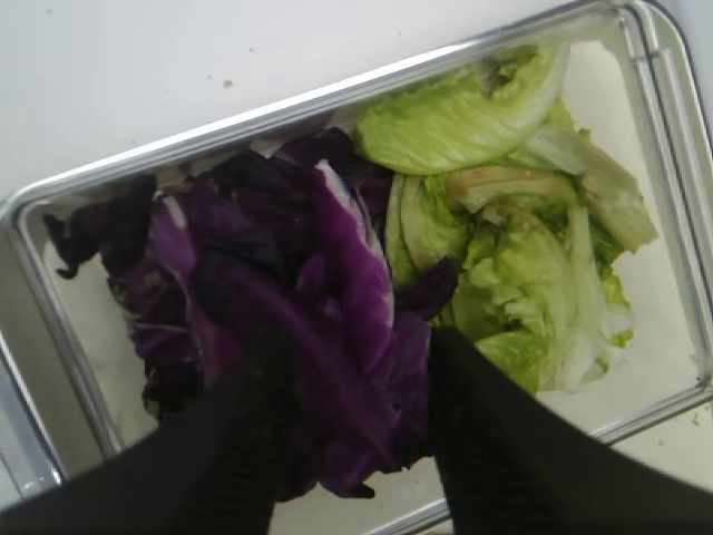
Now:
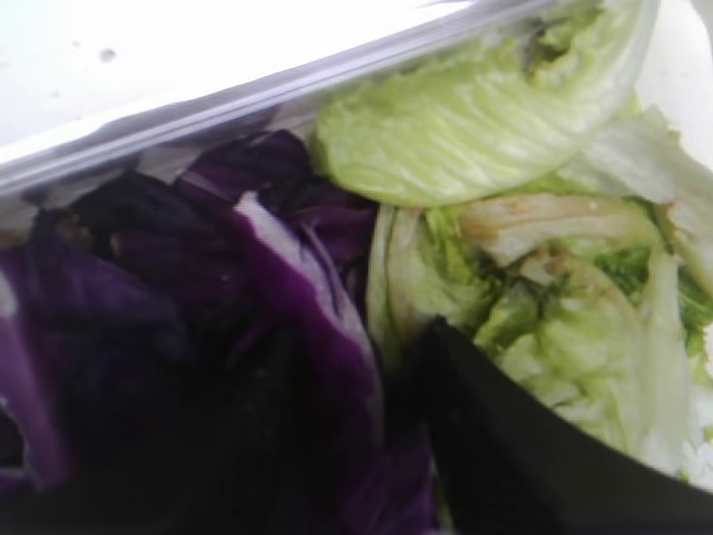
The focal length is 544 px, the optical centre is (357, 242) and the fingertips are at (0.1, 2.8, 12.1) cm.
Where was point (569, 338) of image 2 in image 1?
[514, 259]
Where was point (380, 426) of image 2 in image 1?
[391, 315]
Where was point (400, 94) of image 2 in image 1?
[407, 104]
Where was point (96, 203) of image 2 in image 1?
[224, 170]
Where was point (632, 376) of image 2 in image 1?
[557, 284]
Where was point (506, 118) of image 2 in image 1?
[473, 120]
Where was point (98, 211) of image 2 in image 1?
[227, 174]
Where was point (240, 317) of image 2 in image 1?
[307, 245]
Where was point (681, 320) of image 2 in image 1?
[593, 252]
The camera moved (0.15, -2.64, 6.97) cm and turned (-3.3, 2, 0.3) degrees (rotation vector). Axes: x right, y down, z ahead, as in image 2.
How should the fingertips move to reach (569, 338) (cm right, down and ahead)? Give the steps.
In image 1: (514, 259)
Lens distortion: small
Without the rotation = (514, 259) rotated by (3.3, -2, -0.3) degrees = (494, 227)
Shift in y = 227 − 338 = -111 px
Pixels from centre = 227 − 242 = -15 px
Depth = (focal length × move down − pixels from centre × move ahead) / shift = (544 × (-2.64) − (-15) × 6.97) / (-111) = (-1436.16 − (-104.55)) / (-111) = -1331.61 / (-111) = 12.0 cm
Right of the camera = (x − centre x) × depth / focal length = (569 − 357) × 12.0 / 544 = 4.7 cm
Down from the camera = (y − centre y) × depth / focal length = (338 − 242) × 12.0 / 544 = 2.1 cm
Offset = (right, down, depth) − fingertips = (4.7, 2.1, 12.0) − (0.1, 2.8, 12.1) = (4.6, -0.7, -0.1) cm
Would the fingertips close on that exact spot? maybe
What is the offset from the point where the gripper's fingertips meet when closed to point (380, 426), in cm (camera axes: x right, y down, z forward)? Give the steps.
In image 1: (391, 315)
Lens distortion: small
Without the rotation = (391, 315) rotated by (3.3, -2, -0.3) degrees = (372, 283)
Shift in y = 283 − 426 = -143 px
Pixels from centre = 283 − 242 = 41 px
Depth = (focal length × move down − pixels from centre × move ahead) / shift = (544 × (-2.64) − 41 × 6.97) / (-143) = (-1436.16 − 285.77) / (-143) = -1721.93 / (-143) = 12.0 cm
Right of the camera = (x − centre x) × depth / focal length = (380 − 357) × 12.0 / 544 = 0.5 cm
Down from the camera = (y − centre y) × depth / focal length = (426 − 242) × 12.0 / 544 = 4.1 cm
Offset = (right, down, depth) − fingertips = (0.5, 4.1, 12.0) − (0.1, 2.8, 12.1) = (0.4, 1.3, -0.1) cm
Would the fingertips close on that exact spot? maybe
